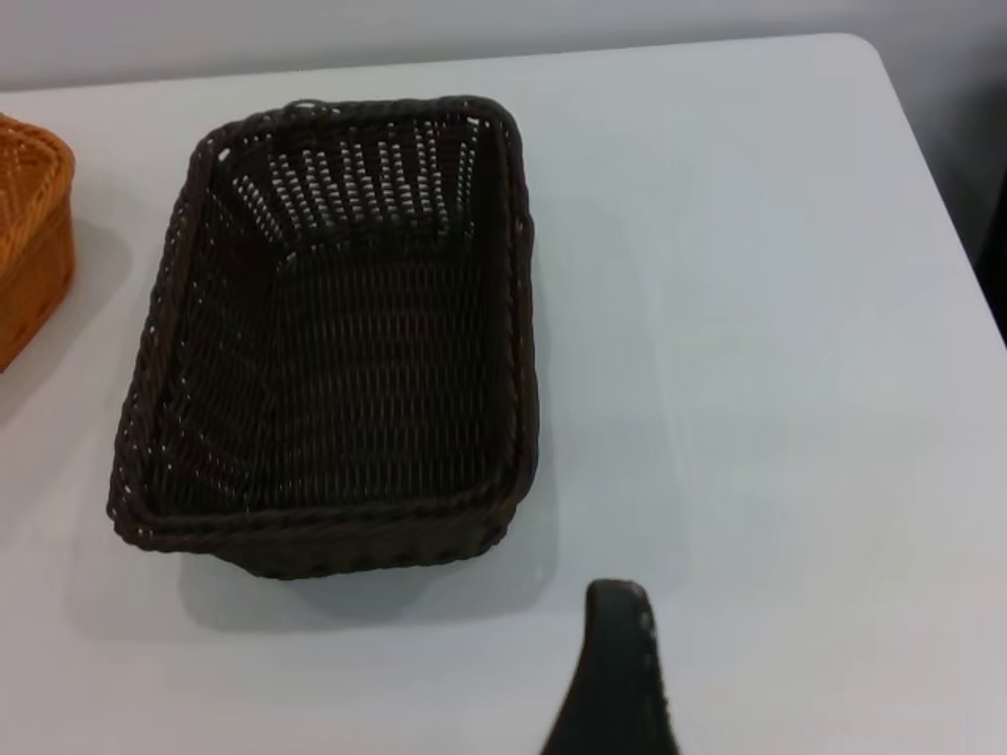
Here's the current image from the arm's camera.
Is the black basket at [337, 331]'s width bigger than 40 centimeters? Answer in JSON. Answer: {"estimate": false}
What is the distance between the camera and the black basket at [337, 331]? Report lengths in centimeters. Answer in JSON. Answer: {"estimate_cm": 58.3}
